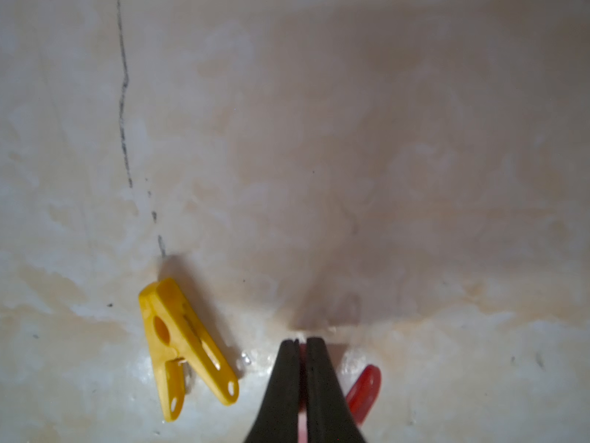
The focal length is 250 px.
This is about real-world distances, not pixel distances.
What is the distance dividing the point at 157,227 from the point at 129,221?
0.01 metres

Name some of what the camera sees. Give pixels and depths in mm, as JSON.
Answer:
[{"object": "red plastic clothespin", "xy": [364, 391], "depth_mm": 102}, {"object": "yellow A-shaped plastic clothespin", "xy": [181, 344], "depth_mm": 97}]

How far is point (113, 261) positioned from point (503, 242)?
0.16m

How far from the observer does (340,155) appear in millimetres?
92

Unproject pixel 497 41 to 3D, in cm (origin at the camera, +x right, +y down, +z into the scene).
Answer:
(7.0, -5.8, 8.3)

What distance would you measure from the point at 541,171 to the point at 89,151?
0.560ft

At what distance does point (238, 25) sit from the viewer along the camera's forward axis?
85mm

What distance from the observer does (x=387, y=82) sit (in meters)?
0.09

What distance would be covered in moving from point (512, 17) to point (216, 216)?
123mm

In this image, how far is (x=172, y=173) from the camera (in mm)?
96

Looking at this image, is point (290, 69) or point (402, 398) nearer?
point (290, 69)

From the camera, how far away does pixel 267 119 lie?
9.1 cm

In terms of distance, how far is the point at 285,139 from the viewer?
92mm

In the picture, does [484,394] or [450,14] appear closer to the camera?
[450,14]

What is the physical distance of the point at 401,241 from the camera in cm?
9.7

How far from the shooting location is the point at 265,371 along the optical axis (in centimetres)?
11.0

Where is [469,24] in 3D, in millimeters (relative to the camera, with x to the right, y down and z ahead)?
(60, -63, 83)
